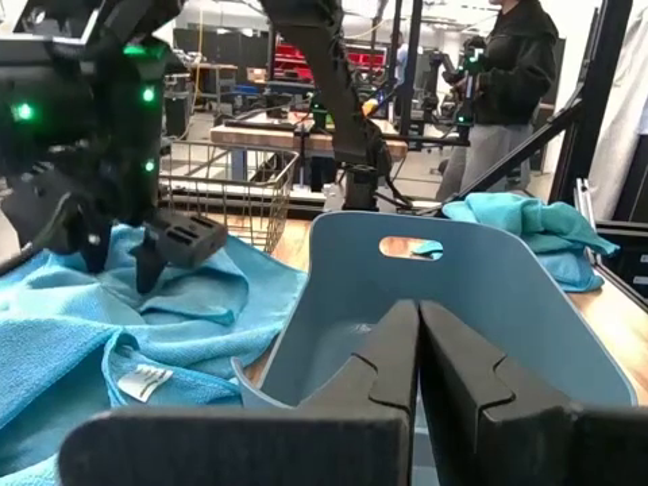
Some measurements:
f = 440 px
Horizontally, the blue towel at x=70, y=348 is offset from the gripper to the left.
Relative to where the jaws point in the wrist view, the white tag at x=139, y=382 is 12 centimeters down.
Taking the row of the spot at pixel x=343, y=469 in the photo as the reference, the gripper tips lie above it.
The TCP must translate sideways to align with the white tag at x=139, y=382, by 16 centimeters to the left.
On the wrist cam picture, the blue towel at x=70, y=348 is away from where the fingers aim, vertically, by 9 centimeters down.
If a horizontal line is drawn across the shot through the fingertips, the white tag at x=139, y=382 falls below it.
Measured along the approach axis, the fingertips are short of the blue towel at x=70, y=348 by 12 centimeters.
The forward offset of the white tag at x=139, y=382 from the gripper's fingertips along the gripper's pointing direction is 13 centimeters.
